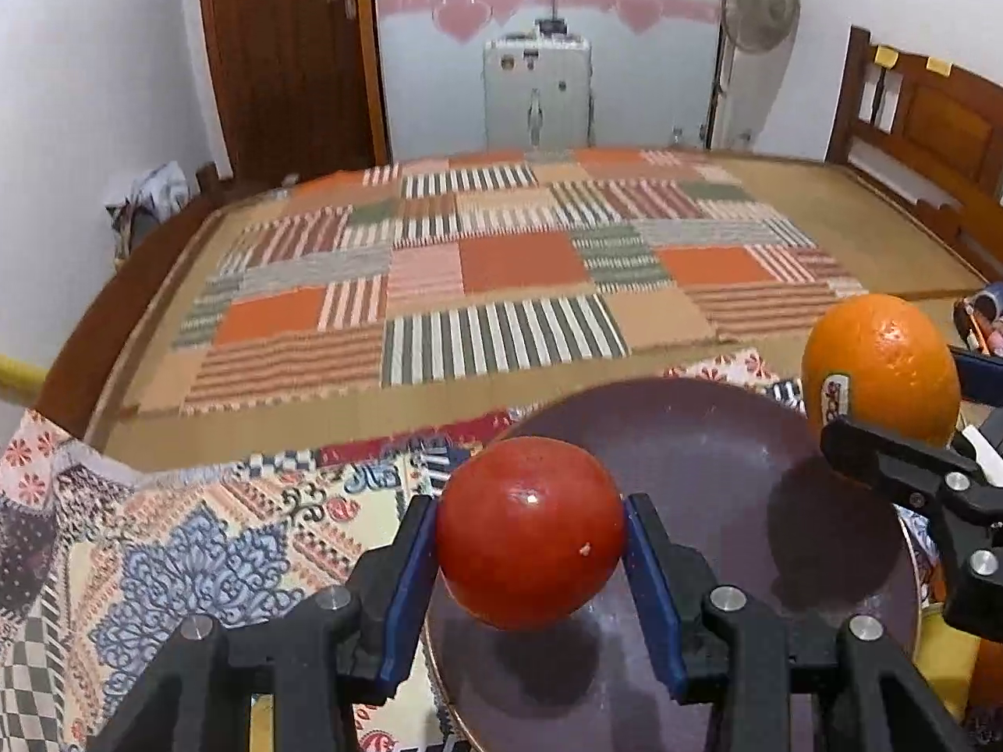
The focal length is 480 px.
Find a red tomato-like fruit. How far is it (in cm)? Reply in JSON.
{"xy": [529, 517], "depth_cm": 9.8}
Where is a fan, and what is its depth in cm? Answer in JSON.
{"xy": [759, 10], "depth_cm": 111.2}
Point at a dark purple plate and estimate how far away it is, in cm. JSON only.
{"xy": [568, 711], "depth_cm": 13.2}
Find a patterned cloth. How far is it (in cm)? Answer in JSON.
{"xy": [430, 271], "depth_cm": 70.3}
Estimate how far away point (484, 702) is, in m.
0.127
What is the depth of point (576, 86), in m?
1.384
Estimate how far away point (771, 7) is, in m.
1.102
